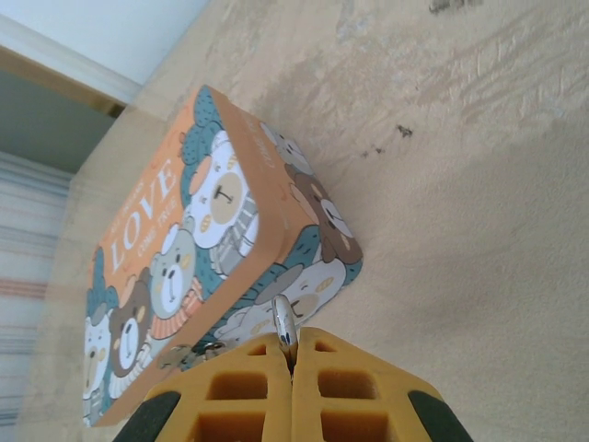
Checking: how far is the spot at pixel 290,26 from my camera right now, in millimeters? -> 295 millimeters.
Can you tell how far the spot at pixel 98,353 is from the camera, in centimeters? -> 21.5 centimeters.
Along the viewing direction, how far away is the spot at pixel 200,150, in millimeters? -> 185 millimeters.
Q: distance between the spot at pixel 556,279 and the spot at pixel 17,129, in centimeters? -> 91.0 centimeters.
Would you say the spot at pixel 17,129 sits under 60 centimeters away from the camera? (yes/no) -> No.
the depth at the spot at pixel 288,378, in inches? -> 2.7 inches.
